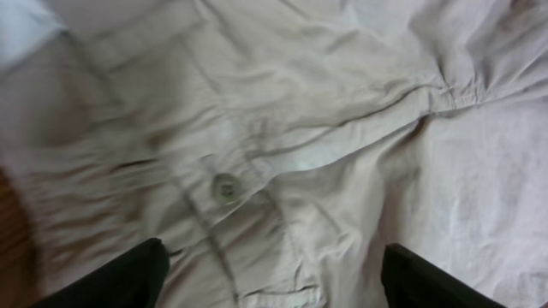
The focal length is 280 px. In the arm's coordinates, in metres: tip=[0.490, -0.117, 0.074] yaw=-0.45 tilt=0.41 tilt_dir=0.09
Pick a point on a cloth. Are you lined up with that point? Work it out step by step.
Cloth: at (360, 103)
Spot straight below the gripper: (227, 180)
Offset right in the image ≈ 0.092 m
Offset up in the image ≈ 0.043 m
Image right, in the arm's axes = (cos(yaw), sin(yaw)) = (cos(-0.45), sin(-0.45)) = (0.900, -0.435)
Image up, in the arm's axes = (-sin(yaw), cos(yaw)) = (0.435, 0.900)
Move = offset right × image right + offset up × image up = 0.092 × (0.900, -0.435) + 0.043 × (0.435, 0.900) = (0.102, -0.001) m
Goal = tip + move = (0.490, -0.117) + (0.102, -0.001) = (0.592, -0.118) m
Length of the move = √(0.102² + (-0.001)²) = 0.102 m
Lined up (within 0.02 m)? 0.102 ≥ 0.02, so no
